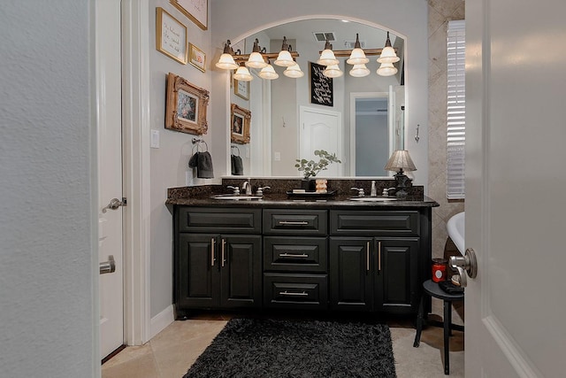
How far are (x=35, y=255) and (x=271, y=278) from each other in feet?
7.73

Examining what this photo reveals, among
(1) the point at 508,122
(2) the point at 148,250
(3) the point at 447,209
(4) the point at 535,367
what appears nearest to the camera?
(4) the point at 535,367

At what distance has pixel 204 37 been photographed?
334 centimetres

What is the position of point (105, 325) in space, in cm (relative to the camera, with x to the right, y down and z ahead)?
(-102, 78, 227)

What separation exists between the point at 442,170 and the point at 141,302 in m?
2.42

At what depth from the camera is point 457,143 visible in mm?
3129

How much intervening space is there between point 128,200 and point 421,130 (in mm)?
2276

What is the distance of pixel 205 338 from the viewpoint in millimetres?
2535

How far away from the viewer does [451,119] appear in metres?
3.13

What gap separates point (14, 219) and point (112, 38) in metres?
2.19

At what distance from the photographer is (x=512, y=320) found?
0.61m

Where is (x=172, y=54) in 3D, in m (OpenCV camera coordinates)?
(-0.77, -0.93, 2.73)

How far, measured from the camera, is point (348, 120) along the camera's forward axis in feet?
11.1

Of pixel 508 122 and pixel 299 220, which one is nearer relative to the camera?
pixel 508 122

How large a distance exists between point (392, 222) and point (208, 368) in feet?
4.77

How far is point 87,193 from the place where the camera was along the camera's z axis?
0.56 metres

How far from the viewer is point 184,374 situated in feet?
6.81

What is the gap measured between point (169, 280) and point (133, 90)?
1305 millimetres

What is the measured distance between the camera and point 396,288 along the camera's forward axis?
2.65 meters

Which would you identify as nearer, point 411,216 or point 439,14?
point 411,216

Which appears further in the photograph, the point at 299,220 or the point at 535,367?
the point at 299,220

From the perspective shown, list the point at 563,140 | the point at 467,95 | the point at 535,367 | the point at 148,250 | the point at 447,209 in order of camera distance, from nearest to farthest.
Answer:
the point at 563,140 → the point at 535,367 → the point at 467,95 → the point at 148,250 → the point at 447,209

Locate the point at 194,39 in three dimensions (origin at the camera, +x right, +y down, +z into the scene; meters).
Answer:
(-0.70, -1.18, 3.12)
